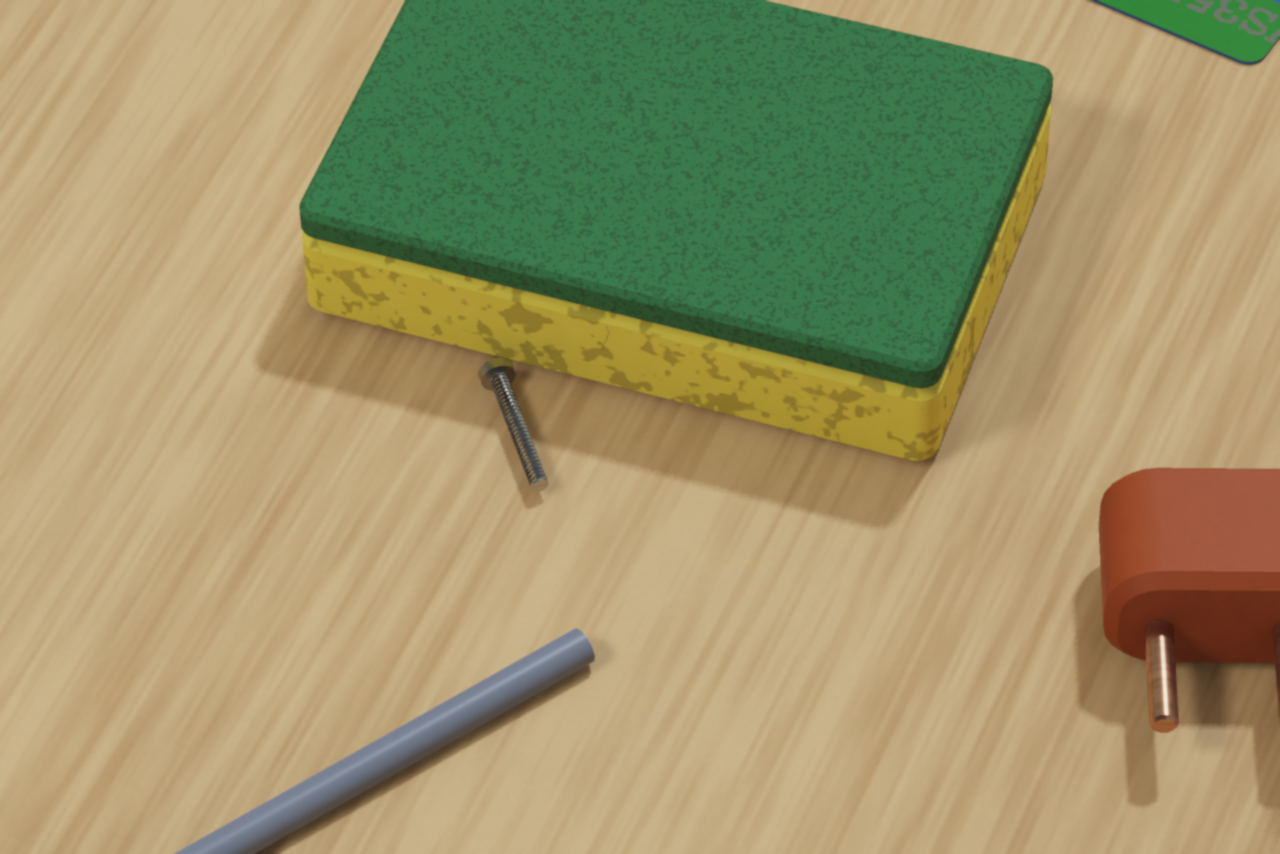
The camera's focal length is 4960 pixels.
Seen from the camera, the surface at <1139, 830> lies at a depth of 72.7cm.
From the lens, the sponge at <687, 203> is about 77.5cm away.
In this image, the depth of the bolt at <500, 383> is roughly 77.9cm.
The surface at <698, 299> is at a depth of 76.3cm.
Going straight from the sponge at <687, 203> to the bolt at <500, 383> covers 4.1cm.
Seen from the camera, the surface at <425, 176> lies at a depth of 78.0cm.
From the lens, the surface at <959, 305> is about 76.2cm away.
